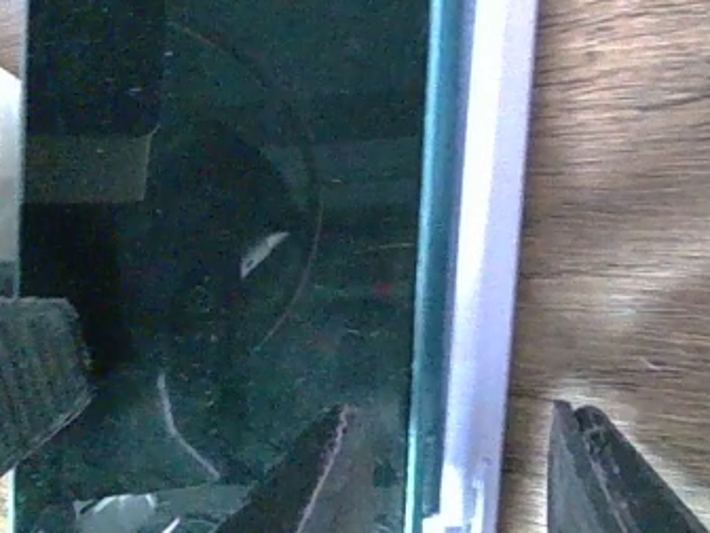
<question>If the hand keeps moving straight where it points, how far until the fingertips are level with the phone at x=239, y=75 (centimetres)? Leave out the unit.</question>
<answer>4</answer>
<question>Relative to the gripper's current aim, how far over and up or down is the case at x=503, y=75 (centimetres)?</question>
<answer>1 to the right, then 4 up</answer>
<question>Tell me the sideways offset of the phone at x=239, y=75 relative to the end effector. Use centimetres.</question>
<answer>3 to the left</answer>
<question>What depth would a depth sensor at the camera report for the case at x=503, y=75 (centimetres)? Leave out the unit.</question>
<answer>10</answer>
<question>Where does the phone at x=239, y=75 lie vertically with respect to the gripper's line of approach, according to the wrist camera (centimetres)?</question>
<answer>3 up</answer>
